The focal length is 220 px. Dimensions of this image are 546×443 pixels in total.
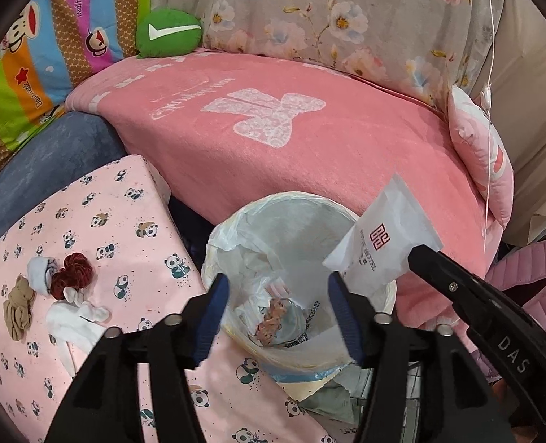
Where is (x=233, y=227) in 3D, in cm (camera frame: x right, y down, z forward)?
(-5.0, 0.7, 28.0)

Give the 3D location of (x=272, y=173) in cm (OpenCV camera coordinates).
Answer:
(-0.1, -7.6, 34.3)

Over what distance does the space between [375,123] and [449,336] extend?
0.534m

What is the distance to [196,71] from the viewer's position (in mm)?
582

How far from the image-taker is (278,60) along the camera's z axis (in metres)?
0.736

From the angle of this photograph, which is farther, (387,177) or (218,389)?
(387,177)

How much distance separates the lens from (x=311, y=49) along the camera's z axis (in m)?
0.685

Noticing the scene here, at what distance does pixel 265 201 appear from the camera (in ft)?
1.031

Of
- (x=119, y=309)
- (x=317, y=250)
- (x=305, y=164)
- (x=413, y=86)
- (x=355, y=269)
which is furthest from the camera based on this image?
(x=413, y=86)

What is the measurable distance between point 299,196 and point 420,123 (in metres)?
0.525

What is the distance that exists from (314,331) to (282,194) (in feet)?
0.962

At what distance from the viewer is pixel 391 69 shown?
0.591 metres

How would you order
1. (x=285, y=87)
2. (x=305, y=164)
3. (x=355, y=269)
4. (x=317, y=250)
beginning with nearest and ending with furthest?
1. (x=355, y=269)
2. (x=305, y=164)
3. (x=317, y=250)
4. (x=285, y=87)

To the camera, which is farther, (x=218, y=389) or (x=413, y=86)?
(x=413, y=86)

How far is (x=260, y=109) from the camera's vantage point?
17.03 inches

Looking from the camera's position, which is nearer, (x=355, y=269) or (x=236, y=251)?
(x=355, y=269)

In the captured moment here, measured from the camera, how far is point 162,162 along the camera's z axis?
1.510ft

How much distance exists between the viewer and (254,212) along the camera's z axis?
31.0 centimetres

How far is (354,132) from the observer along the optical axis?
0.423 metres

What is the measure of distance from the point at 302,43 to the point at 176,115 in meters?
0.653

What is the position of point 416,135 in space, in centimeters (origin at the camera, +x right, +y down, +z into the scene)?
(38.0, -22.9, 46.8)

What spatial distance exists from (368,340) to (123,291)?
27.6 centimetres
